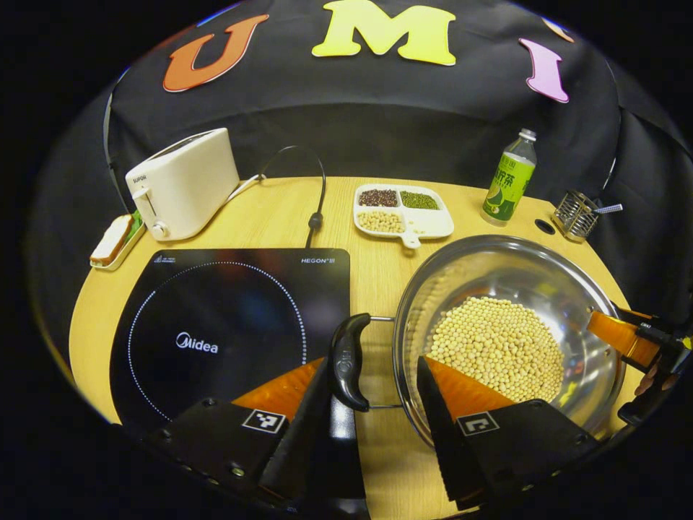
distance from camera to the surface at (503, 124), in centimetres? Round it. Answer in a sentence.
In camera coordinates, the surface at (503, 124) has a depth of 38 cm.
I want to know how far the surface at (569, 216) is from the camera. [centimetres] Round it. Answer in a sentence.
The surface at (569, 216) lies at roughly 29 cm from the camera.
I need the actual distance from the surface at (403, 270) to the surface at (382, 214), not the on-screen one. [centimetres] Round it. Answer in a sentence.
distance from the surface at (403, 270) to the surface at (382, 214) is roughly 11 cm
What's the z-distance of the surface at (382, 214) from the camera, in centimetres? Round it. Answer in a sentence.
Relative to the camera, the surface at (382, 214) sits at a depth of 33 cm.
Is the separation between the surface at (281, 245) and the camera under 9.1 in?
No
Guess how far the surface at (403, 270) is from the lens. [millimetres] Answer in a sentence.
The estimated depth of the surface at (403, 270) from the camera is 267 mm.
